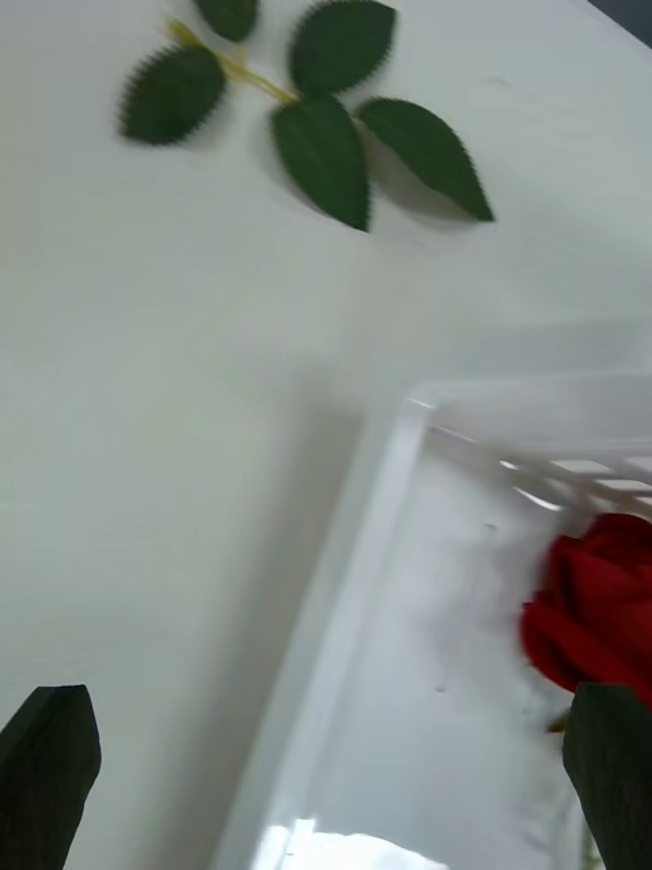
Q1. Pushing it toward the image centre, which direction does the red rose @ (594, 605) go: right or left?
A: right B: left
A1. B

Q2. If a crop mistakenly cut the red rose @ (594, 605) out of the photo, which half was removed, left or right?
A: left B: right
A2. B

